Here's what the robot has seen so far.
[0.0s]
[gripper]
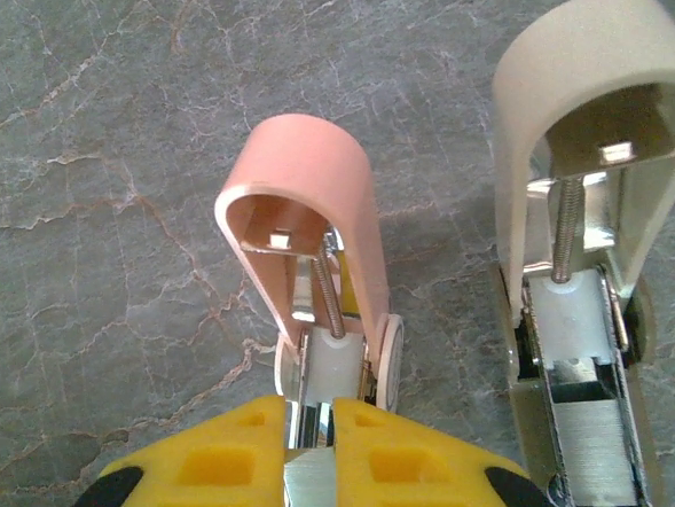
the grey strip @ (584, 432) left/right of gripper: Right
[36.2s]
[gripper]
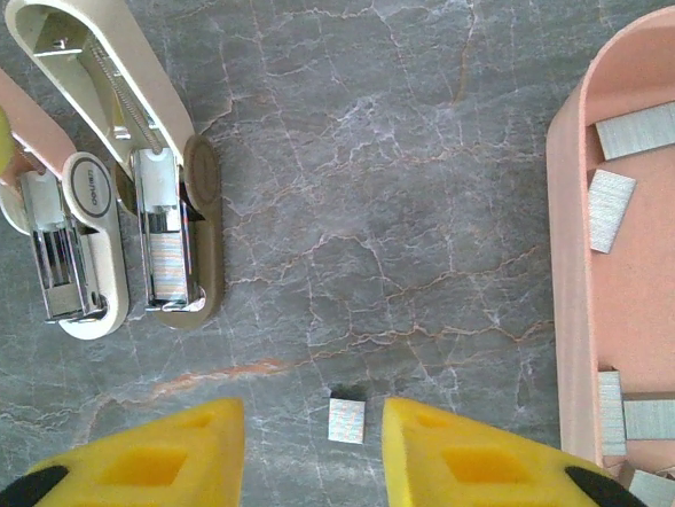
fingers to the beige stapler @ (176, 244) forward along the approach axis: 65 mm
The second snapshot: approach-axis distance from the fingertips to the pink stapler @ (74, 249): 73 mm
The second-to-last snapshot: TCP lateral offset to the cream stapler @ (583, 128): Right by 33 mm
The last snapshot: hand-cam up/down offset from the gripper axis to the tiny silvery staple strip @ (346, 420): Down by 46 mm
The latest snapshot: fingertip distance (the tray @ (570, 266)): 78 mm
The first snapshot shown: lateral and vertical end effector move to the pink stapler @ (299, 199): Left by 2 mm / up by 52 mm
